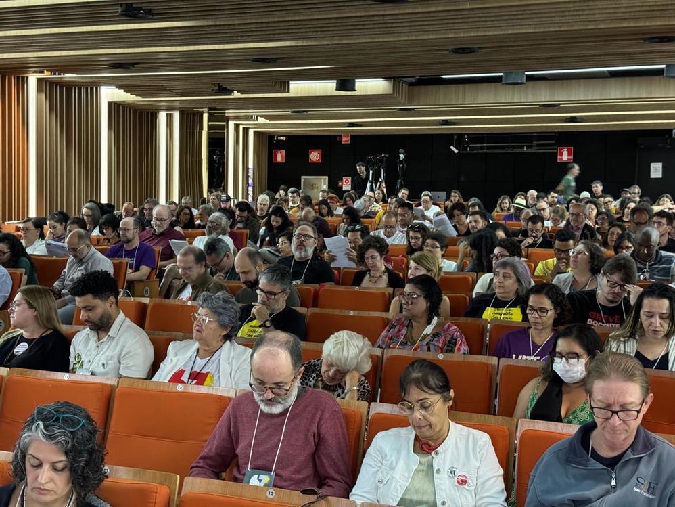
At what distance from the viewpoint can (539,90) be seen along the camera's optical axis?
15.7 meters

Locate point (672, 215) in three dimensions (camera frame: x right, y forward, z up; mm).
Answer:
(4035, 9656, 456)

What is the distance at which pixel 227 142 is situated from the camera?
2248 cm

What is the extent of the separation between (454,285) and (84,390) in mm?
3978

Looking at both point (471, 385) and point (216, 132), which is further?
point (216, 132)

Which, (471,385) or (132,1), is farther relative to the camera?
(132,1)

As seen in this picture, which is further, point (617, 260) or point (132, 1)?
point (132, 1)

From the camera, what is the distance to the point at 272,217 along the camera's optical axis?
10.1 m

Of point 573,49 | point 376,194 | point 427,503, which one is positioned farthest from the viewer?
point 376,194

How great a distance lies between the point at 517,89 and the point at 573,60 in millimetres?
5359

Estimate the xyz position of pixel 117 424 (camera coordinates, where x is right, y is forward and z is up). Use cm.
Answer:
(-99, 361, -77)

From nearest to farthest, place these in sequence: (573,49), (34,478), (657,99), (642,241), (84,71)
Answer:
(34,478), (642,241), (573,49), (84,71), (657,99)

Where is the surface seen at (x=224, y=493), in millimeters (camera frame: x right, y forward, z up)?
(-372, 2652, -794)

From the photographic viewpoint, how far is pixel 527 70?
38.9 ft

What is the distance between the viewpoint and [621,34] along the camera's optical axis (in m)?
8.63

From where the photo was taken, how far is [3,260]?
731cm

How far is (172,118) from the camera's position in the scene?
19625mm

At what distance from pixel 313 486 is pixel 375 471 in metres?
0.28

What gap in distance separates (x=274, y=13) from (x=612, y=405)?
6.29 metres

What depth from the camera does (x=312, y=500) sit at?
102 inches

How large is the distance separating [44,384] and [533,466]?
7.36 feet

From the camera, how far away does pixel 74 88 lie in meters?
15.0

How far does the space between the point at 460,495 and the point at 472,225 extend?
24.2ft
